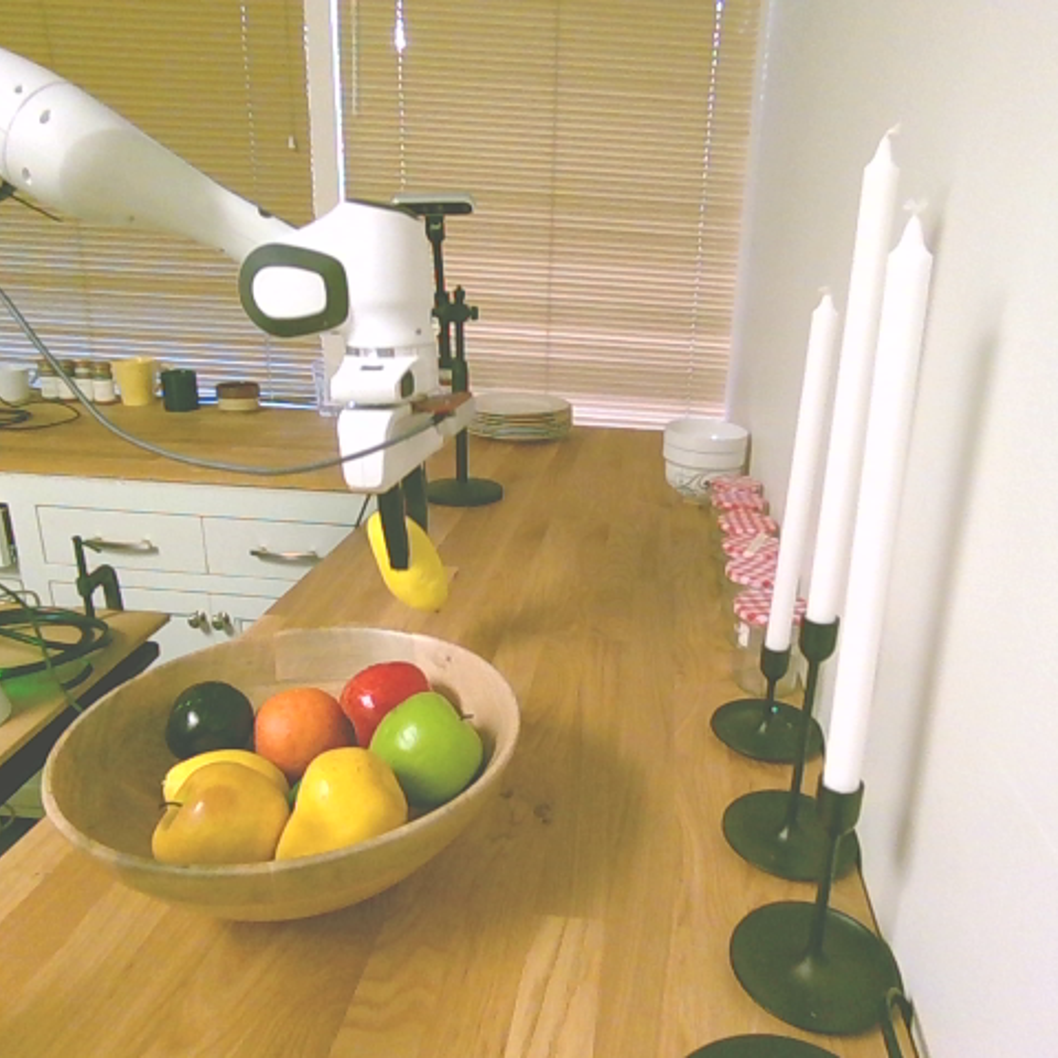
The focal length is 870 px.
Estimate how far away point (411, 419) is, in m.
0.851
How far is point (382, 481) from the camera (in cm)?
77.7
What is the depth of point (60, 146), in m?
0.752
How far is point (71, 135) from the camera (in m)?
0.753
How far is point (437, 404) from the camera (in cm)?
92.5
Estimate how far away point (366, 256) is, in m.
0.770
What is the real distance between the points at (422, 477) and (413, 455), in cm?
5.5
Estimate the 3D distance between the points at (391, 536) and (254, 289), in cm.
25.9
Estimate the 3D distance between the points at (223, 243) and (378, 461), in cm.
31.9
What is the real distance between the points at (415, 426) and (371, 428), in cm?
9.7
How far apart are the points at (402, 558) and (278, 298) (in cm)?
27.1
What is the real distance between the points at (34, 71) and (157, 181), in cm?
12.4
